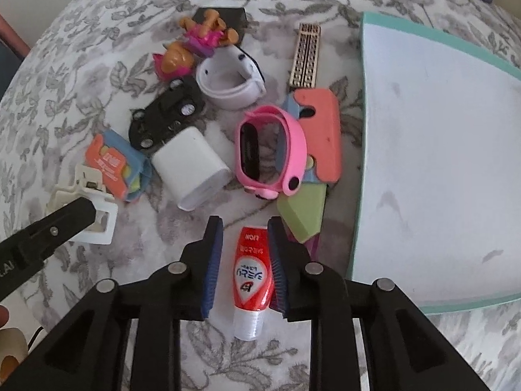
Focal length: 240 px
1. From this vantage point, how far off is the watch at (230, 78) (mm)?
Approx. 204 millimetres
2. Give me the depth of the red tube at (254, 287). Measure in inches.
Approx. 4.5 inches
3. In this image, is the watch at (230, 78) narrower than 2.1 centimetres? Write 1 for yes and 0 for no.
0
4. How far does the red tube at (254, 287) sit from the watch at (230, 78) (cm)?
Approx. 16.7 centimetres
